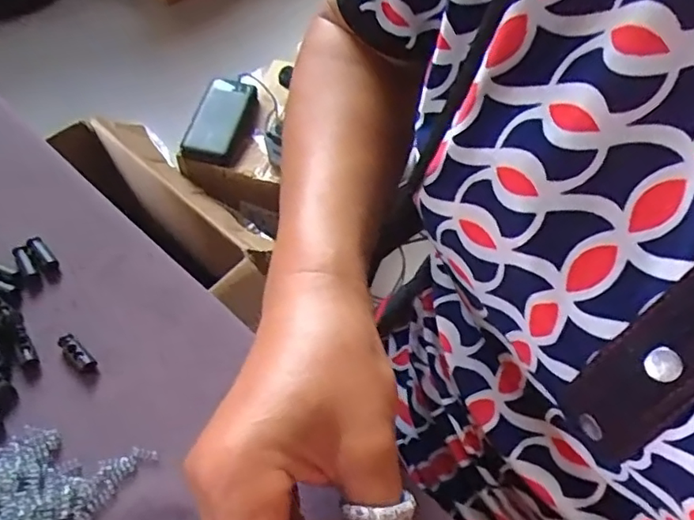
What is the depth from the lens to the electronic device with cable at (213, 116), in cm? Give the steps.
Edges: (240, 82), (202, 160)
Real size across the view ≈ 13.0 cm
Apparent size = √((240 − 202)² + (160 − 82)²) = 87 px
Focal length ≈ 590 px
Distance = focal length × real size / apparent size = 590 × 13.0 / 87 = 88.2 cm
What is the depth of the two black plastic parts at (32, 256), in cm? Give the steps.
Edges: (16, 266), (54, 254)
Real size across the view ≈ 2.3 cm
Apparent size = √((54 − 16)² + (266 − 254)²) = 40 px
Distance = focal length × real size / apparent size = 590 × 2.3 / 40 = 33.9 cm
